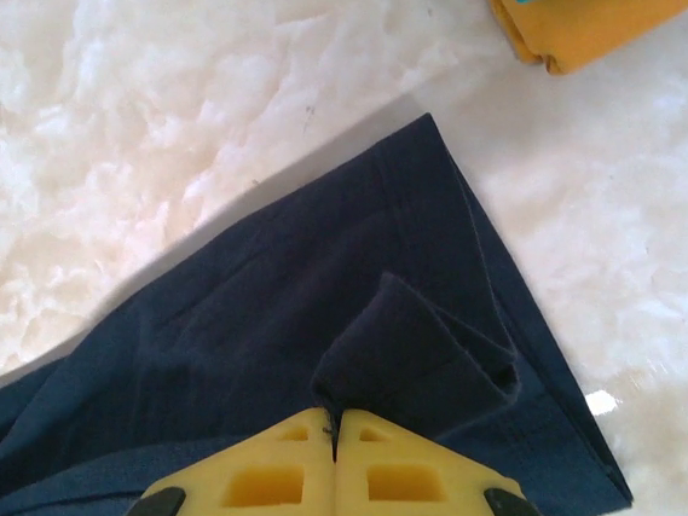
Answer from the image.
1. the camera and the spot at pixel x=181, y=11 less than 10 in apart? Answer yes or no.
yes
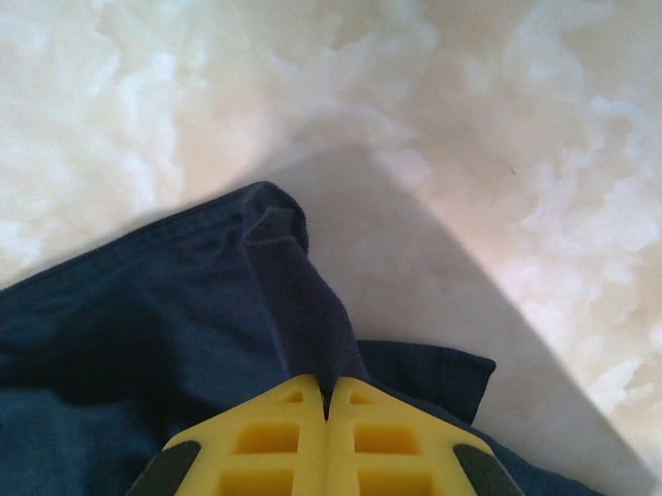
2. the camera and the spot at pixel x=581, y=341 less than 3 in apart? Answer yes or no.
no
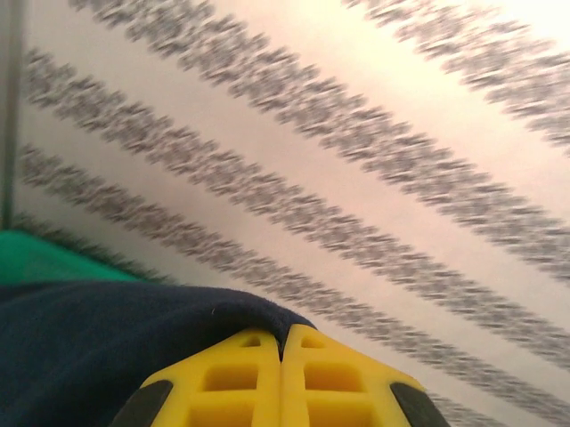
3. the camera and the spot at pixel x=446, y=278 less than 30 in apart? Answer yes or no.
yes
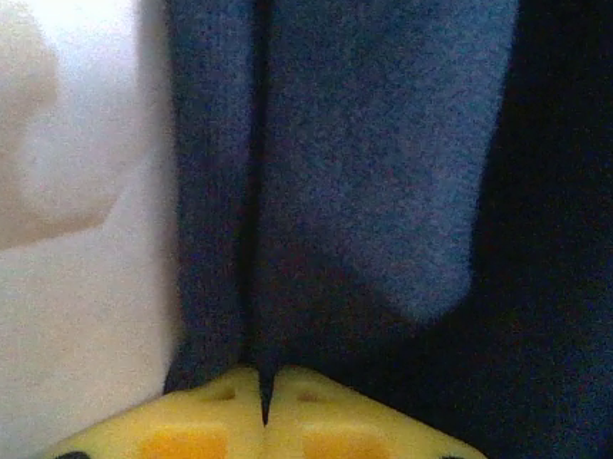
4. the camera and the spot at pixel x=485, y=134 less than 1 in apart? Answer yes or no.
no
